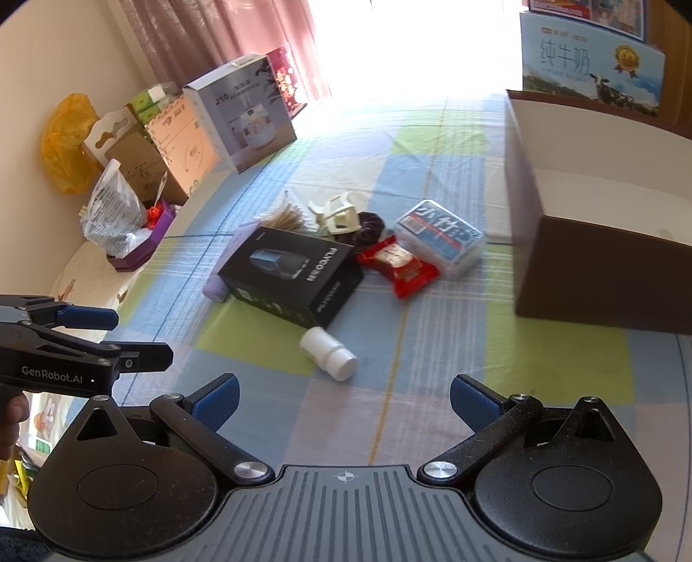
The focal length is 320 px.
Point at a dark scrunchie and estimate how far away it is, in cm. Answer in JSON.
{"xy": [370, 225], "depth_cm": 33.5}
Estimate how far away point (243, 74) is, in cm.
41.7
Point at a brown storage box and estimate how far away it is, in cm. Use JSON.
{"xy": [596, 263], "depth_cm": 17.9}
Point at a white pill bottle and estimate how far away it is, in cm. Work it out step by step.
Position in the image: (328, 354)
Opposite edges: (303, 335), (353, 373)
Apparent size = sqrt((353 - 303)^2 + (373 - 335)^2) = 63 px
Real size: about 5.4 cm
Depth = focal length * real size / apparent size = 320 * 5.4 / 63 = 27.4 cm
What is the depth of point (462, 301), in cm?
28.9
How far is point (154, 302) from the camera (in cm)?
39.5
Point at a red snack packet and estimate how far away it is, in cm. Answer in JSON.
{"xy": [398, 266], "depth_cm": 29.8}
